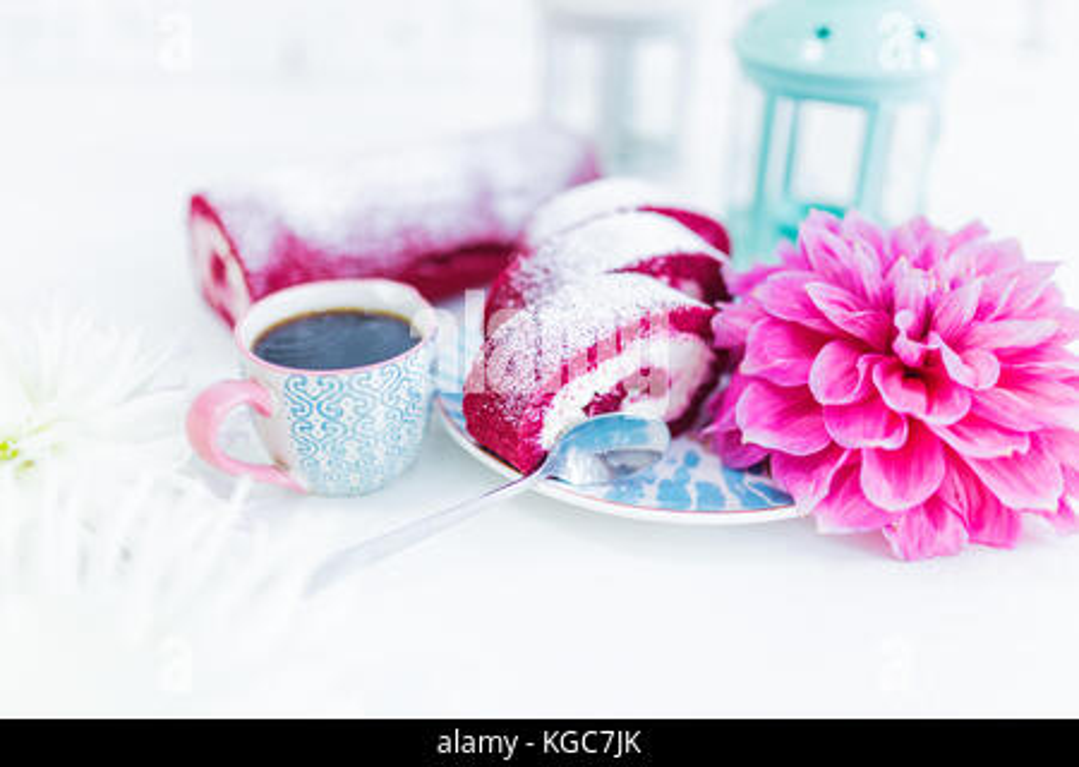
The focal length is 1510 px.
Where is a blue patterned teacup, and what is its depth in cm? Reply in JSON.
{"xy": [327, 403], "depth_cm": 50.8}
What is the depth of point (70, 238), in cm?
71.9
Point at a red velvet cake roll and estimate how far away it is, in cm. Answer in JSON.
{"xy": [382, 216], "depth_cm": 64.6}
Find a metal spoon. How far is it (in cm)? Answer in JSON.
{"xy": [564, 461], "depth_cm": 52.6}
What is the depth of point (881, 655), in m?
0.48
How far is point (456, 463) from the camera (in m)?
0.56
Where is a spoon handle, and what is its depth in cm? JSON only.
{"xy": [413, 533], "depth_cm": 49.2}
